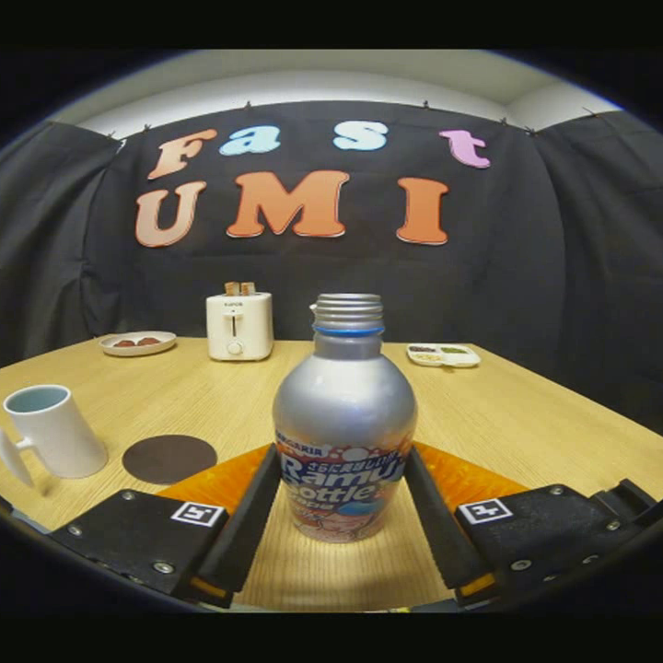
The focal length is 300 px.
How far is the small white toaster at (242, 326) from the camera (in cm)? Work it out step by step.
True span ~ 15.3 cm
Edges: (206, 328), (272, 325)
Span in pixels = sqrt((272 - 206)**2 + (328 - 325)**2) = 66 px
Distance = focal length * true span / span in pixels = 300 * 15.3 / 66 = 69.5 cm
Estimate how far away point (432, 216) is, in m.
0.79
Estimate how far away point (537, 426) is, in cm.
29.9
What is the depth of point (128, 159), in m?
0.80
